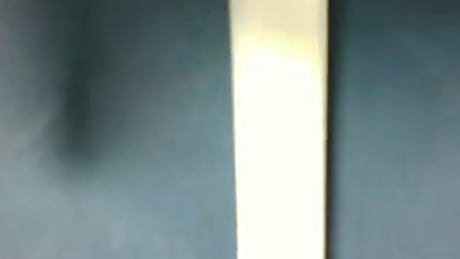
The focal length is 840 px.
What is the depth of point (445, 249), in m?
0.169
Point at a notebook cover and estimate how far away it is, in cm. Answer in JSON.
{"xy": [31, 85], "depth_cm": 14.9}
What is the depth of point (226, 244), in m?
0.163
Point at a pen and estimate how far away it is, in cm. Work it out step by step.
Position in the image: (279, 155)
Endpoints: (233, 133), (327, 133)
Apparent span = 327 - 233 = 94 px
True span ≈ 1.6 cm
Distance from the camera = focal length · true span / apparent span = 840 · 1.6 / 94 = 14.3 cm
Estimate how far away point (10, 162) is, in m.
0.155
